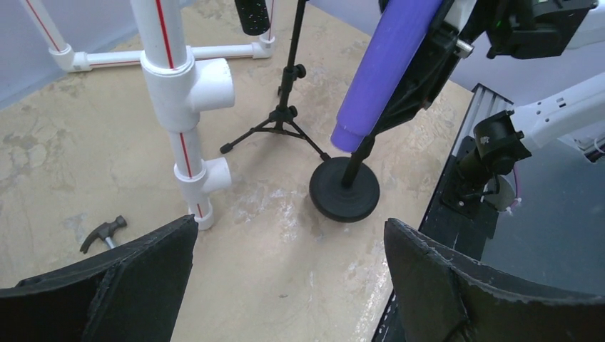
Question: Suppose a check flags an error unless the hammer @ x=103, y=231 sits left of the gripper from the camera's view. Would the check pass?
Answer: Yes.

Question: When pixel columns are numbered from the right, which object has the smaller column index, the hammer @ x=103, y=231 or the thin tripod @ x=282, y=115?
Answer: The thin tripod.

